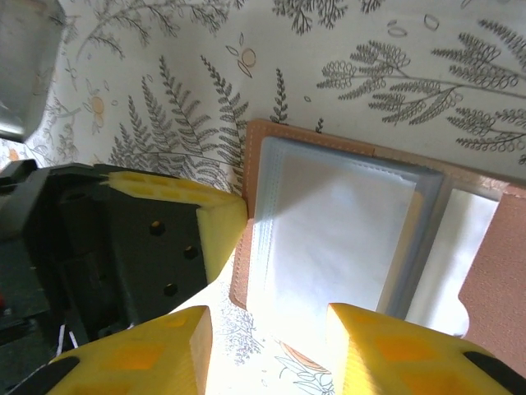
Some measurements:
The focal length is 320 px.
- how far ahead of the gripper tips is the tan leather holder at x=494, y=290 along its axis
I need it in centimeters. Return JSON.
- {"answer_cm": 0.9}
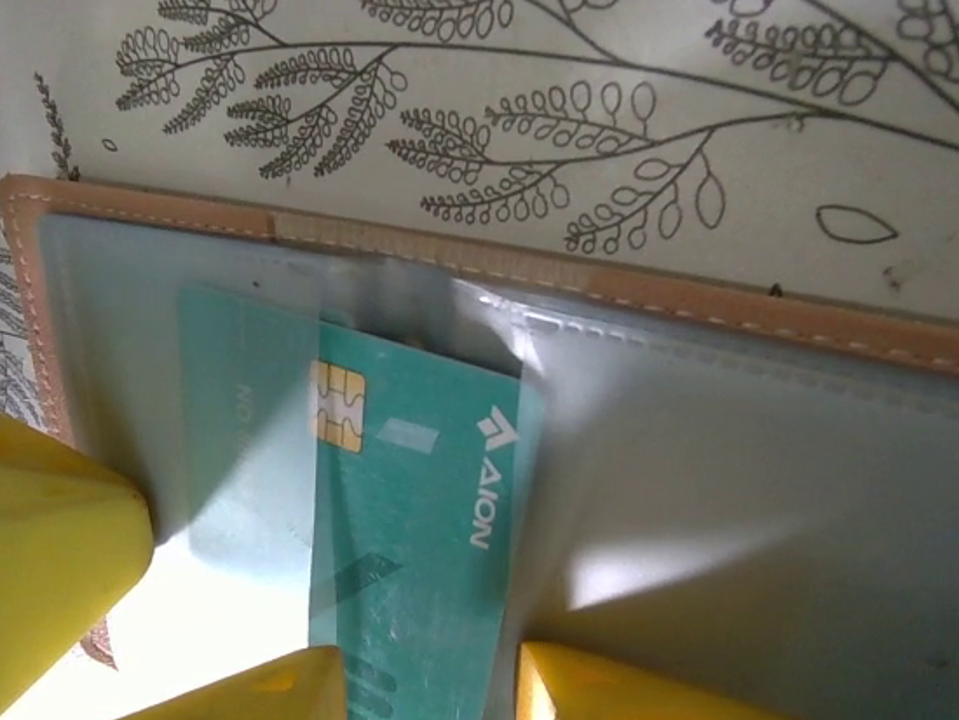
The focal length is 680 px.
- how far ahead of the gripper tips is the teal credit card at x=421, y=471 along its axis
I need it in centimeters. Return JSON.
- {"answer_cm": 0.8}
